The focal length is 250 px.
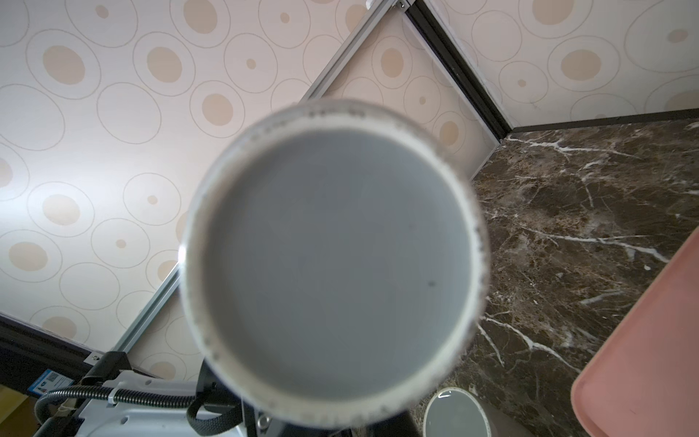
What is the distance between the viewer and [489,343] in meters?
0.372

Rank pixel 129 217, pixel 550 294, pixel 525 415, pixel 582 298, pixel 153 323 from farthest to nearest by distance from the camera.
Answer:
pixel 153 323
pixel 129 217
pixel 550 294
pixel 582 298
pixel 525 415

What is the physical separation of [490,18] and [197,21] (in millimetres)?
564

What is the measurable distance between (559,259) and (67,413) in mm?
624

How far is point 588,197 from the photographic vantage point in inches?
15.16

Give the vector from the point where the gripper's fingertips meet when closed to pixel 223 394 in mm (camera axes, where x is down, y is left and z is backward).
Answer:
(94, 108, -117)

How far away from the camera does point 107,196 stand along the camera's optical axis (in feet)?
1.612

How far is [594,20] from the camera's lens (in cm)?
36.7

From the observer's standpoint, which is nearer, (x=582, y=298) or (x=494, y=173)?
(x=582, y=298)

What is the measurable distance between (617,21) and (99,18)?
83.6cm

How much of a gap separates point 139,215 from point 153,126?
17.6 centimetres

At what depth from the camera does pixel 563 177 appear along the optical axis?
43.6 centimetres

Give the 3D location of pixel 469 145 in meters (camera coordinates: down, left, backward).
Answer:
(-0.182, -0.331, -0.675)

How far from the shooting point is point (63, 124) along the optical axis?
1.482ft

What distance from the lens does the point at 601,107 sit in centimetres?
45.1

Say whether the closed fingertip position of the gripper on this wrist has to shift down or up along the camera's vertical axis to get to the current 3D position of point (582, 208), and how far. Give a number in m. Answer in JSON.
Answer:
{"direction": "up", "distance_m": 0.062}

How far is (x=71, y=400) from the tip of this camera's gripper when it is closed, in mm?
349

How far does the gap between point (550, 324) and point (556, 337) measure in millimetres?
17

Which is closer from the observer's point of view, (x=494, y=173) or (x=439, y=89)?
(x=494, y=173)

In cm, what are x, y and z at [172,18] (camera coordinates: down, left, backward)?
(-34.9, 33.5, -46.0)

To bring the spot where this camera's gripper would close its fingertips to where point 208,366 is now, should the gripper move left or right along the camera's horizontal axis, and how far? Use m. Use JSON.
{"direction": "left", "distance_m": 0.049}

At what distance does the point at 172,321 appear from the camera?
1.860 feet

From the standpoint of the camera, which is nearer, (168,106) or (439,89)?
(168,106)

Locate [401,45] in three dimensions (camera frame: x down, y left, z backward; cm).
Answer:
(-37.3, -12.1, -57.2)

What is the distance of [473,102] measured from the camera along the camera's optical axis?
636 mm

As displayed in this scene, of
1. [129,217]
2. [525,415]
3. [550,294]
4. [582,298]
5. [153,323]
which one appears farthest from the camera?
[153,323]

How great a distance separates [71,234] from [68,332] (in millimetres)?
208
